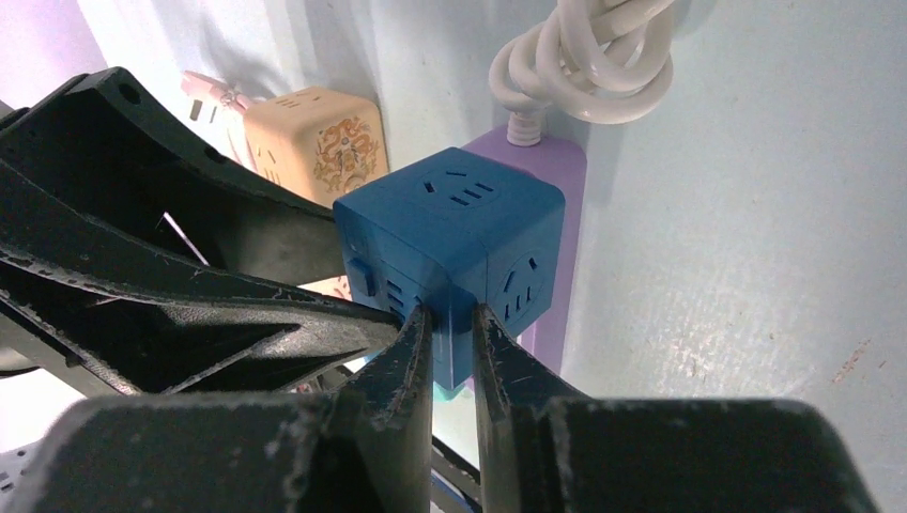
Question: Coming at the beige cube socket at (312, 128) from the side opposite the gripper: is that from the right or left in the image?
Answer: left

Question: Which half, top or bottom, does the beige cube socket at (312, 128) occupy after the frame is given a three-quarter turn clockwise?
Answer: bottom

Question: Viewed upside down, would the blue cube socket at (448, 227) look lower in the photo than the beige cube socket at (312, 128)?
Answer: no

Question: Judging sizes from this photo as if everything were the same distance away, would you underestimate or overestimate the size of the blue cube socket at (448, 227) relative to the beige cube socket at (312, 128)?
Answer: overestimate

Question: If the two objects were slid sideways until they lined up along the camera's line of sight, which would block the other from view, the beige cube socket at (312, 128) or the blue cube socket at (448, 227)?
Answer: the blue cube socket

